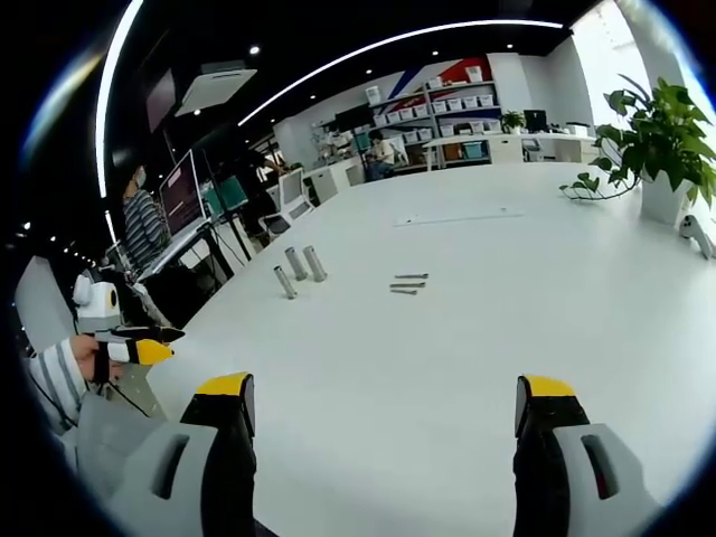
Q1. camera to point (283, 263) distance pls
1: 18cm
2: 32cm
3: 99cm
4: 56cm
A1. 4

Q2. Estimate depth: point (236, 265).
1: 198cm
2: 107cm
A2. 1

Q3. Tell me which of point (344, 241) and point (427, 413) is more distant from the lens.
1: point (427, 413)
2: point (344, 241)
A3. 2

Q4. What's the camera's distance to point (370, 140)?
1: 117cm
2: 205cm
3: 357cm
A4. 3

